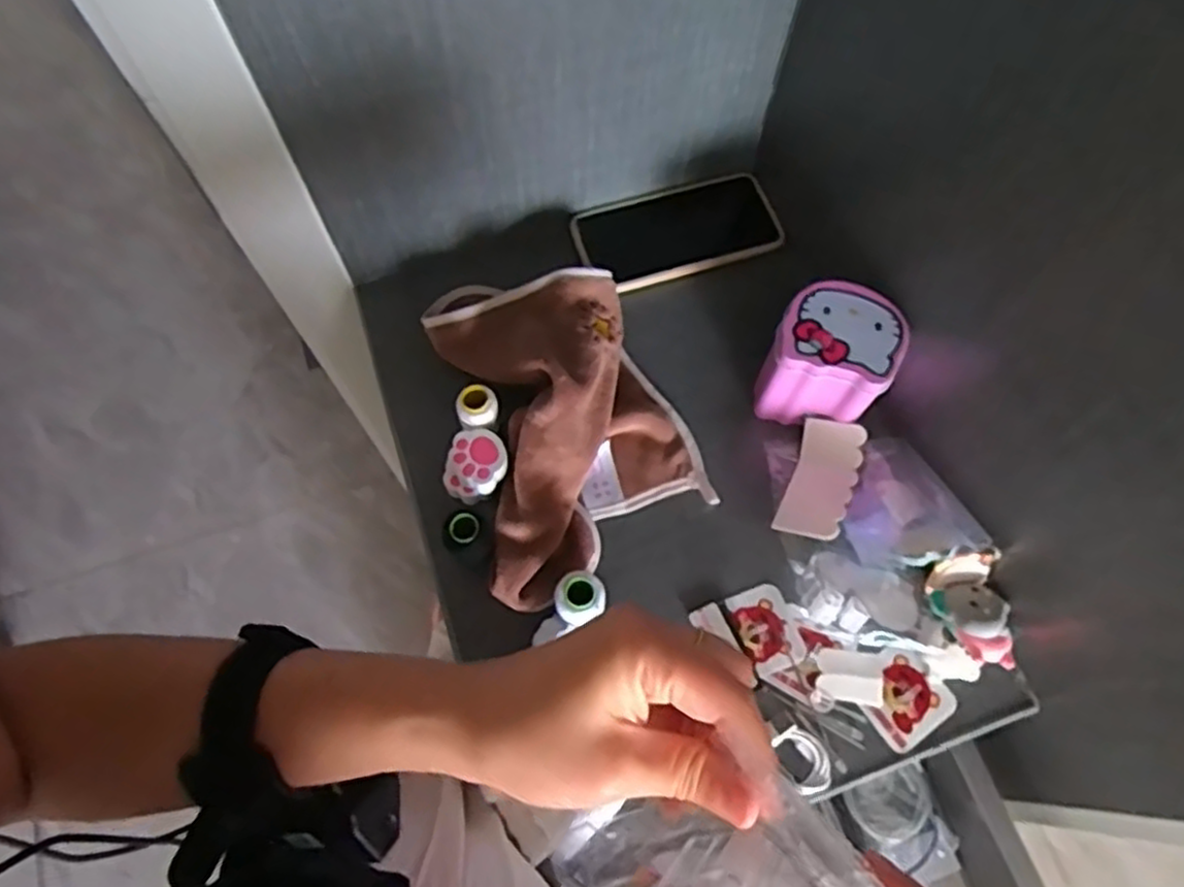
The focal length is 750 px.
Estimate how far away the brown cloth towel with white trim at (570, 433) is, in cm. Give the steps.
Edges: (478, 284), (594, 572)
True span ≈ 22.9 cm
Span in the image = √((594 - 478)² + (572 - 284)²) = 310 px
Depth = focal length × true span / span in the image = 750 × 22.9 / 310 = 55.4 cm
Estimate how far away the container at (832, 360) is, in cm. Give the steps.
Edges: (768, 352), (907, 351)
True span ≈ 9.9 cm
Span in the image = √((907 - 768)² + (352 - 351)²) = 139 px
Depth = focal length × true span / span in the image = 750 × 9.9 / 139 = 53.4 cm
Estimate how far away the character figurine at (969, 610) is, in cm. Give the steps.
Edges: (956, 553), (983, 663)
True span ≈ 7.5 cm
Span in the image = √((983 - 956)² + (663 - 553)²) = 113 px
Depth = focal length × true span / span in the image = 750 × 7.5 / 113 = 49.8 cm
